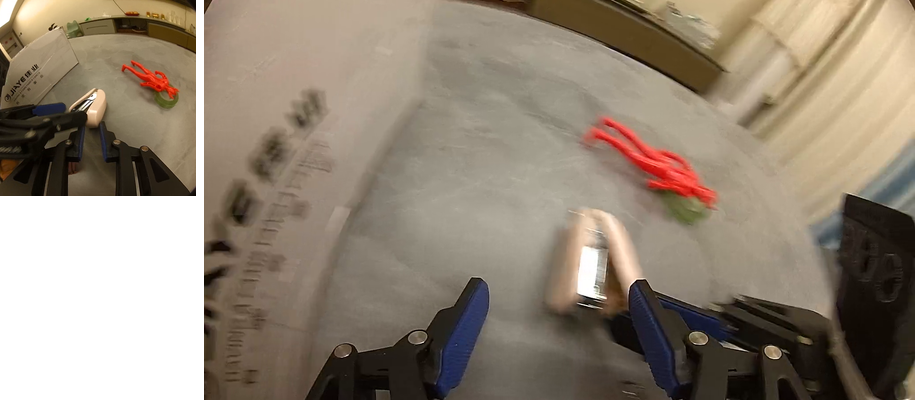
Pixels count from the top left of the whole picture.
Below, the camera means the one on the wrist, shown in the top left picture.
* **camera proximity the spot at pixel (59, 52) vs the spot at pixel (93, 90):** The spot at pixel (93, 90)
* **camera proximity the spot at pixel (69, 118) vs the spot at pixel (137, 81):** The spot at pixel (69, 118)
* **camera proximity the spot at pixel (128, 105) vs the spot at pixel (83, 156):** The spot at pixel (83, 156)
* **the spot at pixel (68, 97) camera distance:** 174mm
* **the spot at pixel (137, 81) ↔ the spot at pixel (59, 52) distance:** 178mm
* **estimated 3D distance, the spot at pixel (83, 156) to the spot at pixel (93, 90):** 95mm
